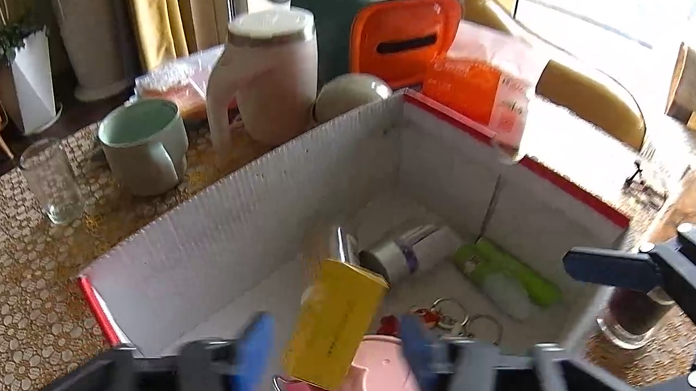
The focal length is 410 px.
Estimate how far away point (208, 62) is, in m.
0.477
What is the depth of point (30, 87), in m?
1.186
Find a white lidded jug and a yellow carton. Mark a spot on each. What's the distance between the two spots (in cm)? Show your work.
White lidded jug: at (267, 77), depth ≈ 36.6 cm
Yellow carton: at (335, 332), depth ≈ 22.0 cm
Offset across the image ≈ 20.6 cm
Depth offset = 36.6 − 22.0 = 14.6 cm
Distance = √(offset across the image² + depth offset²) = √(20.6² + 14.6²) = 25.2 cm
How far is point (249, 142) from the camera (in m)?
0.441
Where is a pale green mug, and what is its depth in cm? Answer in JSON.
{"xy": [144, 146], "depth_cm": 32.7}
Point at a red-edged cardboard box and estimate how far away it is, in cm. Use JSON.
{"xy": [242, 209], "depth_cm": 25.7}
